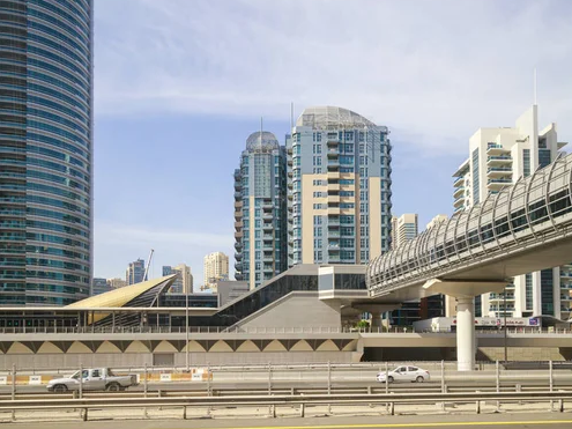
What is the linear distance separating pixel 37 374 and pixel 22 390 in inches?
157

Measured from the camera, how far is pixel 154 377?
4294 cm

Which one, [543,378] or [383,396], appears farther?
[543,378]

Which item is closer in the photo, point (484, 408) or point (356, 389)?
point (484, 408)

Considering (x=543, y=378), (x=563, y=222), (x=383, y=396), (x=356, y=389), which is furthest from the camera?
(x=543, y=378)

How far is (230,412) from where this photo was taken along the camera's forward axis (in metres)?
27.4

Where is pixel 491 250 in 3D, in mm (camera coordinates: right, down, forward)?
(15966, 2782, 54057)

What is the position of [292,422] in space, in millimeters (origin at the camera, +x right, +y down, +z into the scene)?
(247, 7438, 24837)

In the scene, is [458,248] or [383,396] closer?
[383,396]

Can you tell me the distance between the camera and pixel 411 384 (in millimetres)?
44898

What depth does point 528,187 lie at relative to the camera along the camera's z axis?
45.9 meters

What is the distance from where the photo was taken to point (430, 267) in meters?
68.7

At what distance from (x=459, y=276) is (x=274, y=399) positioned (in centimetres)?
4474

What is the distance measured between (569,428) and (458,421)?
12.1 feet

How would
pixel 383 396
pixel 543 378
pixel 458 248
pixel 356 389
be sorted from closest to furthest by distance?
pixel 383 396 → pixel 356 389 → pixel 543 378 → pixel 458 248

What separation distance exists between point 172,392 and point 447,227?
34.5 metres

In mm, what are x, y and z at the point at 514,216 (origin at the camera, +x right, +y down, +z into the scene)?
(15896, 162, 48398)

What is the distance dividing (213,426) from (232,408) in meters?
4.05

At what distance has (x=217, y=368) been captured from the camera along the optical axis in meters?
51.8

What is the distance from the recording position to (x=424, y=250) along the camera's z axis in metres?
69.5

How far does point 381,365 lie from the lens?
57.3 metres

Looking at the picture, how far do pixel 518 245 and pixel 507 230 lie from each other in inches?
55.4

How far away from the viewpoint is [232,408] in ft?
92.7
